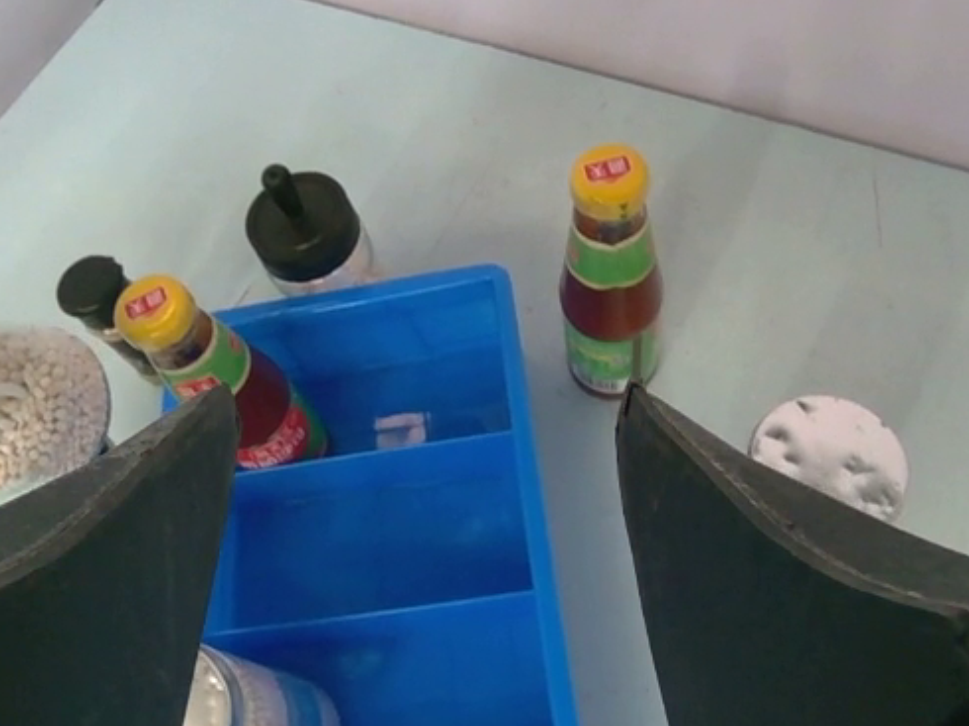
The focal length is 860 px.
Operator: How far ahead along the tool axis is the black-lidded jar seen at column 305, row 232 from the TCP? (in cm)
Robot: 25.4 cm
Operator: Relative to the hand, does the black-lidded jar seen at column 305, row 232 fall on the left or right?
Robot: left
Operator: What's the camera's distance to the blue tray seen at column 416, row 612? (in cm)
Robot: 41.6 cm
Operator: how far left or right do the fingers have to go to be in line with the blue tray seen at column 416, row 612
(in cm)
Robot: 0.6 cm left
